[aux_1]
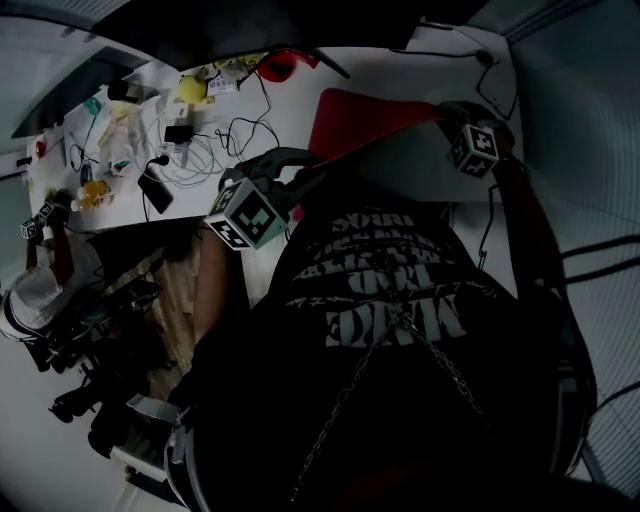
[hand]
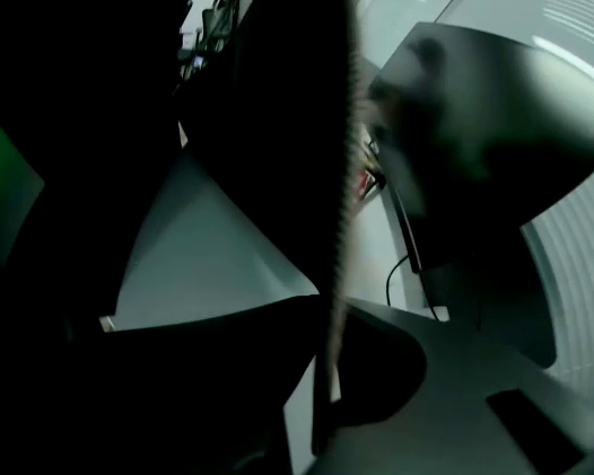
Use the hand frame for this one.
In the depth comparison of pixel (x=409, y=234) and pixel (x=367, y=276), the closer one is pixel (x=409, y=234).
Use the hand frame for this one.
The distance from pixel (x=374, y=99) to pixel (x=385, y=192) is 12.0 inches.
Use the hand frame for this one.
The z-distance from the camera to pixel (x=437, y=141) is 7.9 inches.
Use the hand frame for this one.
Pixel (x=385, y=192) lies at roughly 18.6 inches from the camera.
